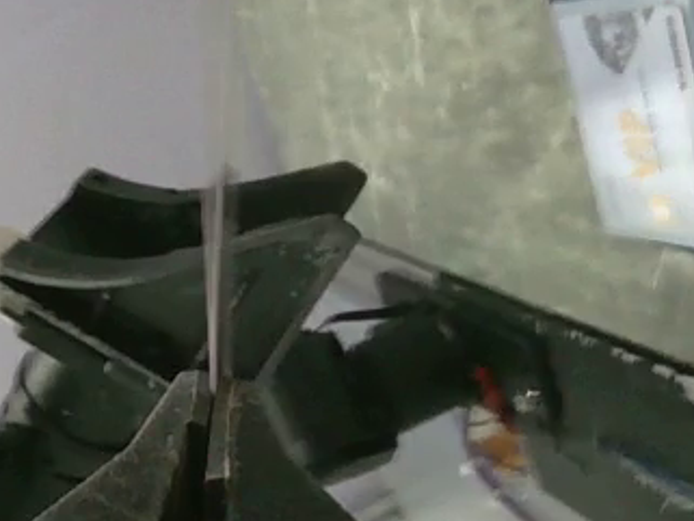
Prompt: Any idea how far the point at x=349, y=446 is from the point at x=385, y=338 in metres?
Response: 0.077

Prompt: How long would a straight line from the point at x=608, y=489 to the point at x=163, y=98 be in metres?
Response: 0.480

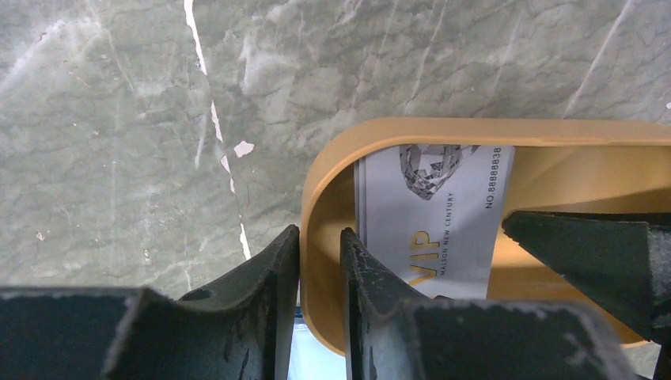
Prompt: Any idea how far the point at x=258, y=143 is from the point at x=290, y=302 in metres?
Response: 0.071

Prompt: How long would a straight line from the point at x=43, y=214 to the point at x=346, y=43 be in metres?
Response: 0.156

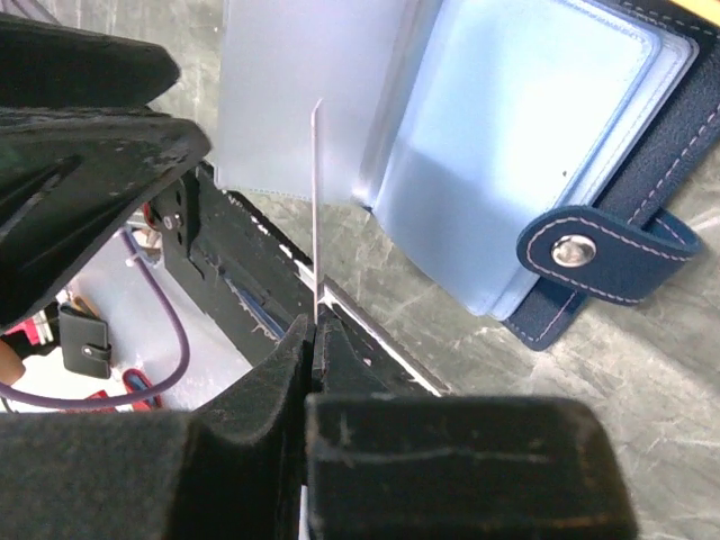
Prompt: Any idea how far the point at x=345, y=307 is from the point at x=387, y=305 in metres?
Response: 0.032

Prompt: How long would a straight line from the point at x=393, y=39 to the point at x=266, y=285 be in metres?
Response: 0.180

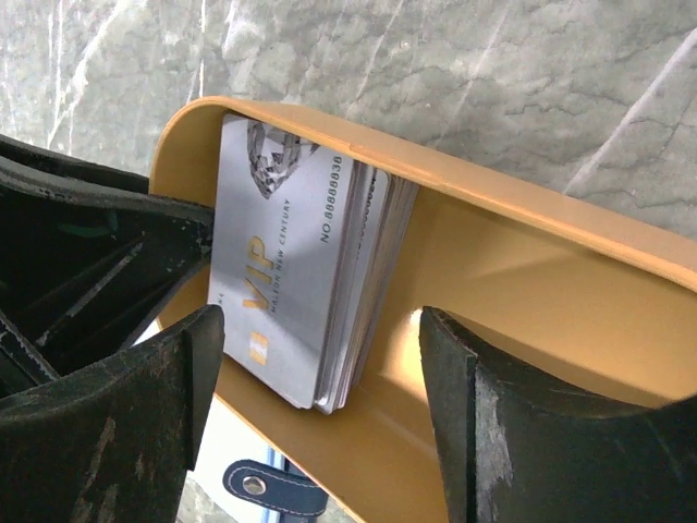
Prompt: Any idea how far the point at x=296, y=34 is from the point at x=188, y=321 in metres?
Response: 0.110

Prompt: How long would a straight line from the point at x=660, y=150 to the point at x=41, y=108 be in metres?
Response: 0.347

